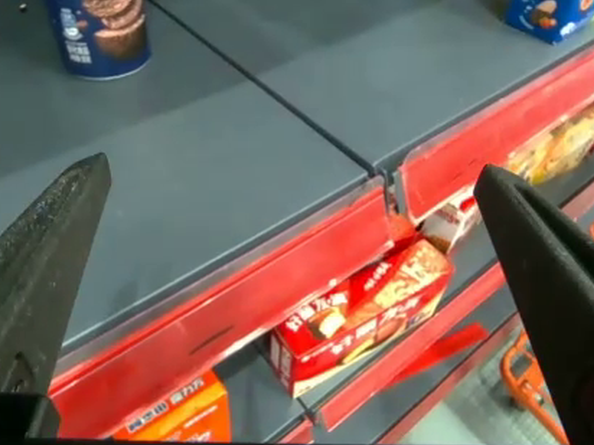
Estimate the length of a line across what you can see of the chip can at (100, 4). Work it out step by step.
Actual size ≈ 5.8 cm
Endpoints: (48, 9), (144, 1)
Size in pixels = √((144 − 48)² + (9 − 1)²) = 96 px
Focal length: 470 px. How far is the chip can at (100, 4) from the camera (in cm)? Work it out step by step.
Distance from the camera = focal length × actual size / size in pixels = 470 × 5.8 / 96 = 28.4 cm
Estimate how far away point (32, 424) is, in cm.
6.5
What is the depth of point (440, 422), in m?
1.026
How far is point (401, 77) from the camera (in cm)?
32.3
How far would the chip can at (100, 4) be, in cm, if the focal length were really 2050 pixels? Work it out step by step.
Distance from the camera = focal length × actual size / size in pixels = 2050 × 5.8 / 96 = 123.9 cm
